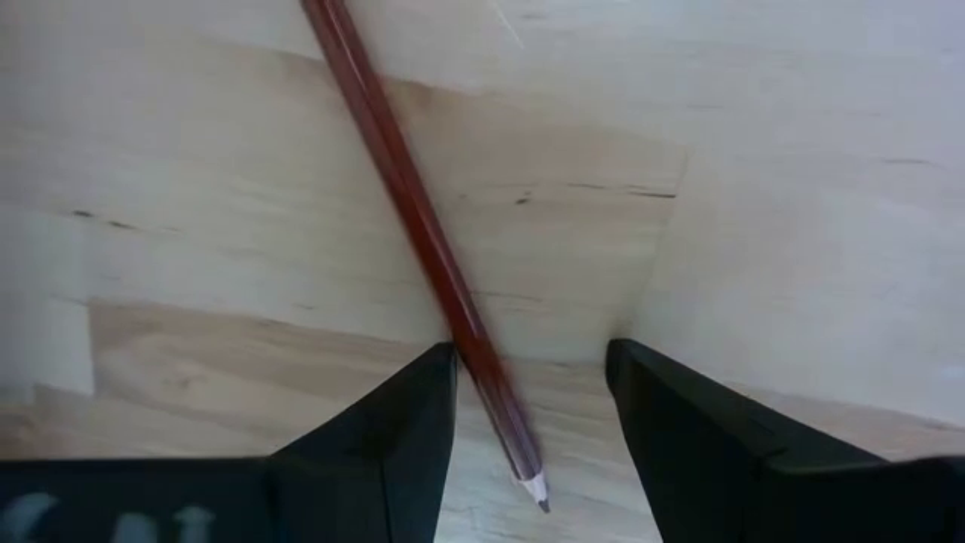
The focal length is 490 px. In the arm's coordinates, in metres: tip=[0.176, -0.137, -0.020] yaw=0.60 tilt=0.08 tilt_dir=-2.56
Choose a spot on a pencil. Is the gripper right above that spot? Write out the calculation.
Pencil: at (407, 211)
Spot straight below the gripper: (532, 361)
Error right in the image ≈ -0.024 m
Error up in the image ≈ 0.036 m
Image right, in the arm's axes = (cos(yaw), sin(yaw)) = (cos(0.60), sin(0.60)) = (0.825, 0.565)
Image up, in the arm's axes = (-sin(yaw), cos(yaw)) = (-0.565, 0.825)
Move = error right × image right + error up × image up = -0.024 × (0.825, 0.565) + 0.036 × (-0.565, 0.825) = (-0.040, 0.016) m
Goal = tip + move = (0.176, -0.137) + (-0.040, 0.016) = (0.136, -0.121) m
Length of the move = √((-0.040)² + 0.016²) = 0.043 m
Lined up (within 0.02 m)? 0.043 ≥ 0.02, so no
